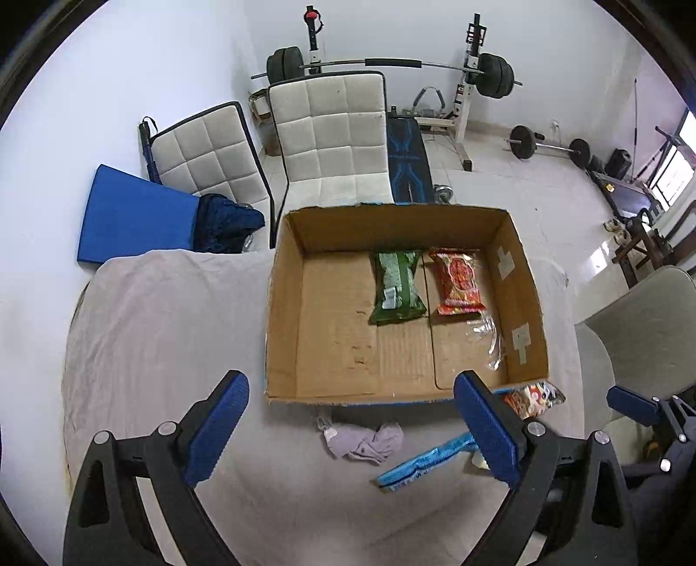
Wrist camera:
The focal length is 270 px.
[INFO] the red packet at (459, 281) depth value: 375 millimetres
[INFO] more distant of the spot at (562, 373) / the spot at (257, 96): The spot at (257, 96)
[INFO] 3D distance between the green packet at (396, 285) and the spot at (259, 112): 1760 millimetres
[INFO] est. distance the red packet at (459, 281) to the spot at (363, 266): 154 millimetres
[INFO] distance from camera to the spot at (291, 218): 365 millimetres
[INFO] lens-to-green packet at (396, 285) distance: 372 millimetres
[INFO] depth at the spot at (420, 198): 1287 millimetres
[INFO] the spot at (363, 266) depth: 431 millimetres
